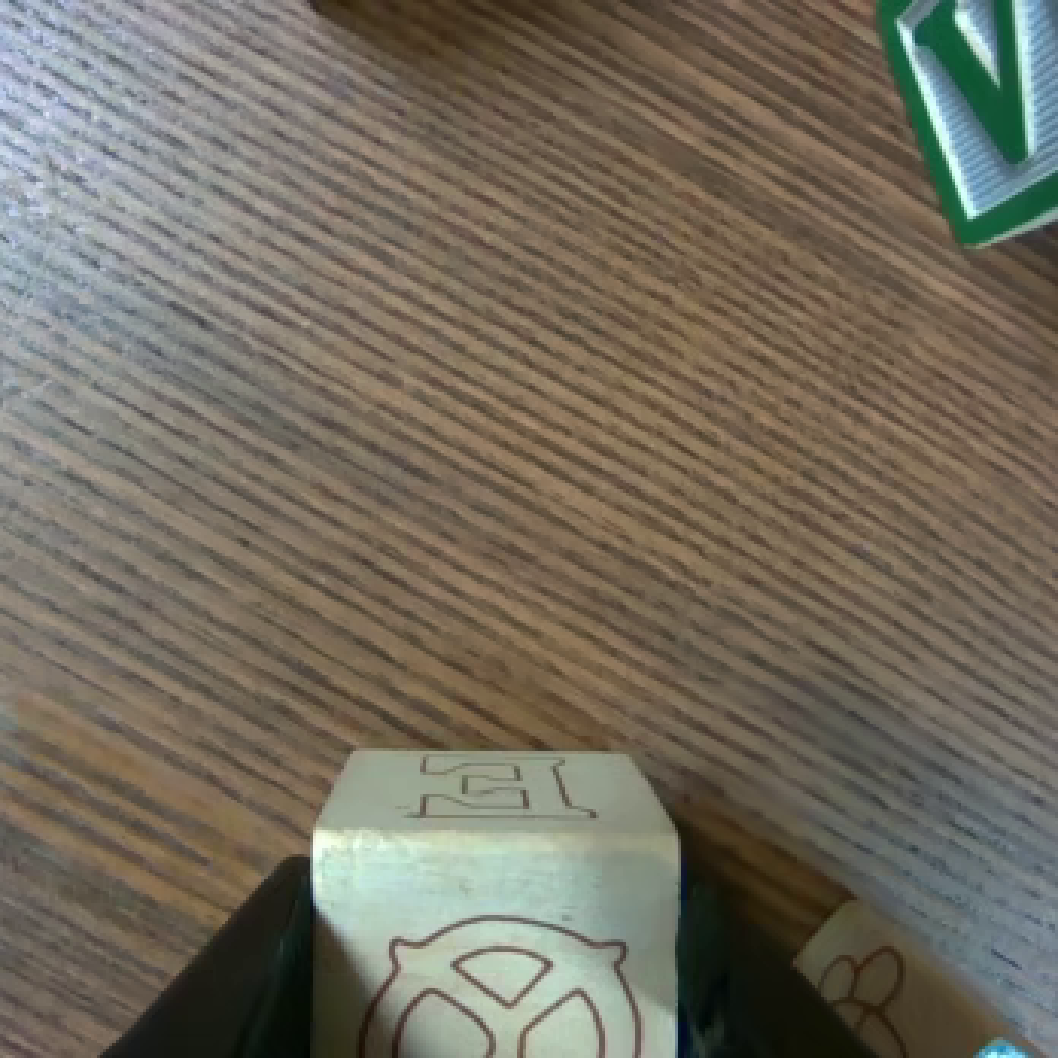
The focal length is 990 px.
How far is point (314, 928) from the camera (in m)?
0.08
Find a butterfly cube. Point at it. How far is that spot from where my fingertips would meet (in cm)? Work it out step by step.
Where the fingertips would meet: pixel (493, 907), depth ≈ 9.5 cm
Butterfly cube: pixel (494, 867), depth ≈ 8.0 cm
Forward = object depth - fingertip depth = 8.0 - 9.5 = -1.5 cm
Right of the fingertips ≈ 0.0 cm
Down from the fingertips ≈ -0.9 cm
Distance = sqrt(forward^2 + right^2 + down^2) = sqrt((-1.5)^2 + 0.0^2 + (-0.9)^2) = 1.7 cm
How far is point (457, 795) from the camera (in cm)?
9.2
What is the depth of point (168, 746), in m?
0.11
